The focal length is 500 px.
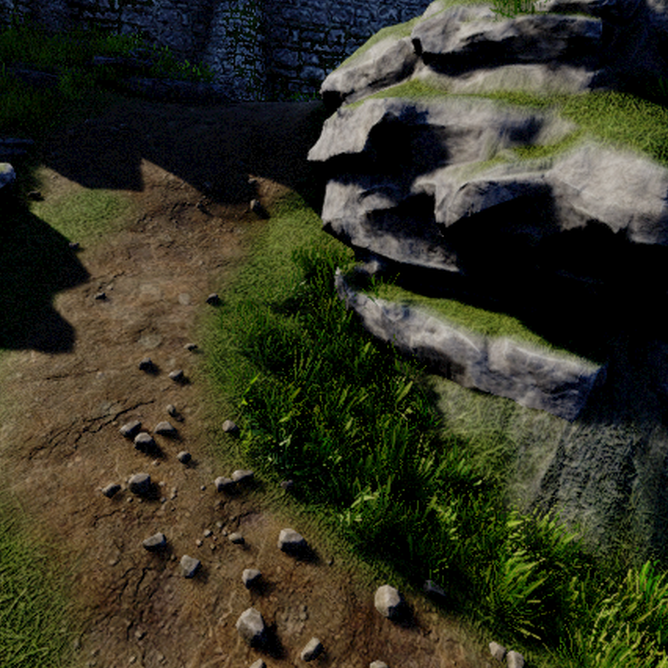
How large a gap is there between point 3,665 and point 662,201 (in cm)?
814

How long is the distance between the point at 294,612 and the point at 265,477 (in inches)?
67.1

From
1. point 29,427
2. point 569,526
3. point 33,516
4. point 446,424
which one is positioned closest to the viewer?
point 33,516

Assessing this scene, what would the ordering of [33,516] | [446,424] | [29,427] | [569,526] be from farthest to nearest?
[446,424] > [569,526] > [29,427] > [33,516]

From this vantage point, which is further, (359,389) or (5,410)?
(359,389)

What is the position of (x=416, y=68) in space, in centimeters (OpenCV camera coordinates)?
(140, -461, 847)

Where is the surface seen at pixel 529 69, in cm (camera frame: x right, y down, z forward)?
(277, -379, 710)

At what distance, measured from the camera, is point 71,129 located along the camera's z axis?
42.9ft

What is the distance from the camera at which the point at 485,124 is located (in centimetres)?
699

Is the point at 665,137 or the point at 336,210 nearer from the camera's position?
the point at 665,137

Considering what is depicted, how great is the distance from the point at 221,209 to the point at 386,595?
373 inches

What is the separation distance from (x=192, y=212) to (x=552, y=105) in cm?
822

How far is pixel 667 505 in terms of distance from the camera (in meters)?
6.90

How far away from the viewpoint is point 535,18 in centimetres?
682

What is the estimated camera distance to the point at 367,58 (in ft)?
29.6

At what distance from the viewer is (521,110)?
22.5 ft

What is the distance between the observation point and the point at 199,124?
14564mm

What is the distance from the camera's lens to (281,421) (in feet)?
23.7

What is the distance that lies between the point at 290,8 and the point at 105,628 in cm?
2370

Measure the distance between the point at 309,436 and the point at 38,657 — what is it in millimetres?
4049

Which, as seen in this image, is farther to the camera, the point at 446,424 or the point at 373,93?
the point at 373,93

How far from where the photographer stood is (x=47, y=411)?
22.1 ft

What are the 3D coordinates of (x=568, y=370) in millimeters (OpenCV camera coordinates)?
(3183, 473, 7188)
